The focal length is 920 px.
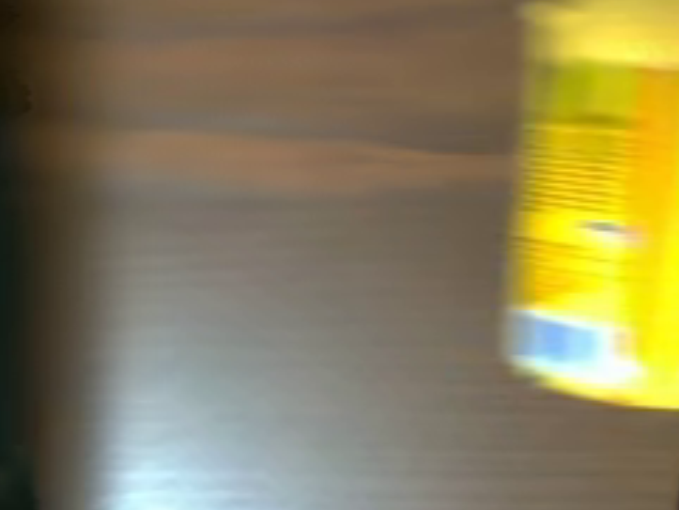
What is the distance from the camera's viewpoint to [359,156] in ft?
0.822

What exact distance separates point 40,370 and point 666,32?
19.2 centimetres

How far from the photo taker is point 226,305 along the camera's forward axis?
259mm

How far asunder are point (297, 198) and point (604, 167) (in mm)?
92

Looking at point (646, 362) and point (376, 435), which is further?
point (376, 435)

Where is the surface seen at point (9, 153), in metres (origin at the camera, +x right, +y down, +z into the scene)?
(-0.095, -0.029, 0.261)

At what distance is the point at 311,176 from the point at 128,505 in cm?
10.9

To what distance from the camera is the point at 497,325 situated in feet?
0.825

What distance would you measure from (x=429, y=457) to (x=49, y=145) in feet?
0.455

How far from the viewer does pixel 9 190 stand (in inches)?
10.35

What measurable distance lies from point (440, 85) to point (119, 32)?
91mm

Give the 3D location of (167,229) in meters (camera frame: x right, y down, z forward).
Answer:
(-0.048, -0.008, 0.259)

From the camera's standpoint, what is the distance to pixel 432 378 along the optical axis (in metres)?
0.255

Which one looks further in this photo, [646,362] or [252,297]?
[252,297]

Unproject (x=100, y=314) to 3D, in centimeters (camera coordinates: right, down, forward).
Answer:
(-6.8, 1.6, 26.4)

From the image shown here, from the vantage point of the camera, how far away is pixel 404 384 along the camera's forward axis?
10.09 inches

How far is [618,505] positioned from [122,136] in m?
0.171

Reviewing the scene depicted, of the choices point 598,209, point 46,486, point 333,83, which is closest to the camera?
point 598,209

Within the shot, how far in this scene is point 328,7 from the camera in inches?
9.72

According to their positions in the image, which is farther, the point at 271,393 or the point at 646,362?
the point at 271,393

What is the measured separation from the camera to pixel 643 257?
19.1 cm

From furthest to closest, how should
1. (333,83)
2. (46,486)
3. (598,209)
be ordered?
(46,486) > (333,83) > (598,209)

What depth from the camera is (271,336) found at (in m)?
0.259
